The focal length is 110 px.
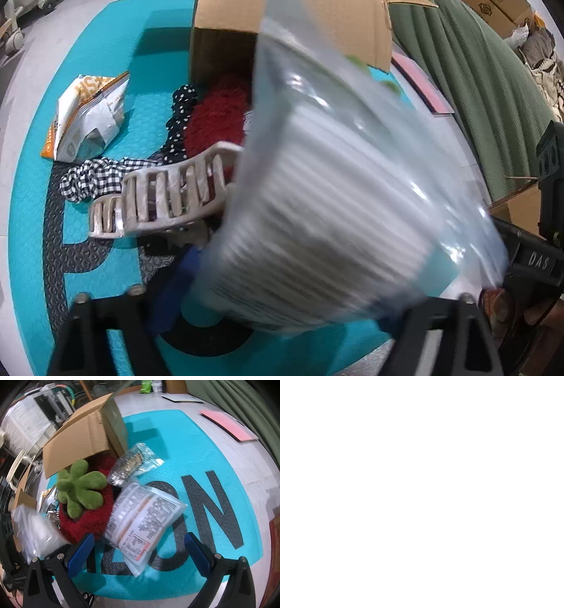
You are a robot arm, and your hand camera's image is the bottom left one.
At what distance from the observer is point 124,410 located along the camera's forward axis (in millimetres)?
483

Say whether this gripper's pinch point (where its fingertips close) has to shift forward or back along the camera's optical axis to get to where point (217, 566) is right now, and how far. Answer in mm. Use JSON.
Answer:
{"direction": "back", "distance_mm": 79}

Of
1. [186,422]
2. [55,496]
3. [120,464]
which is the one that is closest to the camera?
[120,464]

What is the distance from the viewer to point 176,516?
139 mm

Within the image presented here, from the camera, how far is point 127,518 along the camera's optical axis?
13.4 cm

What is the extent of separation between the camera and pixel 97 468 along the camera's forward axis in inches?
6.88

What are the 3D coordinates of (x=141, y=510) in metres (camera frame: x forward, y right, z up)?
(0.133, 0.004, -0.011)

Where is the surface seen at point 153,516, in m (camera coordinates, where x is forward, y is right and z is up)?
(0.128, 0.017, -0.019)

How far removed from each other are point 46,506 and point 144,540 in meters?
0.294

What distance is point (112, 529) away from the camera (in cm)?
13.7

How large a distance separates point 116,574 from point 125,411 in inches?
29.10

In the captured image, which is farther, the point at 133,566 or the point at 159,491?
the point at 159,491

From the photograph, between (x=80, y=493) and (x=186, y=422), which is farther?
(x=186, y=422)

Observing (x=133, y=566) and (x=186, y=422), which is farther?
(x=186, y=422)

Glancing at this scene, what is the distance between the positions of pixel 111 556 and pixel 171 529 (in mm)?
116

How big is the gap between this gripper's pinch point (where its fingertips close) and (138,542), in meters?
0.014

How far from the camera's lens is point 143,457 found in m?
0.227

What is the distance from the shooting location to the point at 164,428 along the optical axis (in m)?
0.286

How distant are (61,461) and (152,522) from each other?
7.18 inches

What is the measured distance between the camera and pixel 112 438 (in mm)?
175

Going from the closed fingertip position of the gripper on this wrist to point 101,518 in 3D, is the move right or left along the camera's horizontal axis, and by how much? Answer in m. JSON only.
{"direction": "left", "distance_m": 0.050}

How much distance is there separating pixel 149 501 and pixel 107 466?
0.103 m

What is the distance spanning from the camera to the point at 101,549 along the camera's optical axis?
0.180m

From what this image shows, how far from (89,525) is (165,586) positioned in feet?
0.494

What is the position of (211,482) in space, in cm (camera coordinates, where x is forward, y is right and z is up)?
(18.4, 15.1, 3.8)

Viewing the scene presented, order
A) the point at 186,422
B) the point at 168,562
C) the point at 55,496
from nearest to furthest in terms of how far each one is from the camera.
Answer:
the point at 168,562
the point at 55,496
the point at 186,422

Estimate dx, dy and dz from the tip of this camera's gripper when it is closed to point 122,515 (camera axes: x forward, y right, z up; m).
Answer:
(0.008, -0.022, 0.017)
